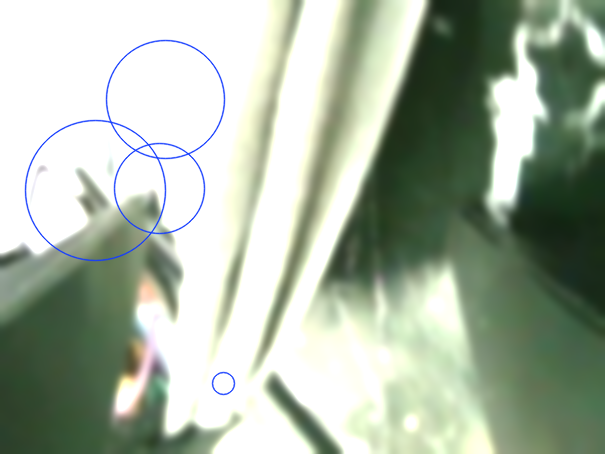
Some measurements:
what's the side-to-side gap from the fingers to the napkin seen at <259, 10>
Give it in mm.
left 5 mm
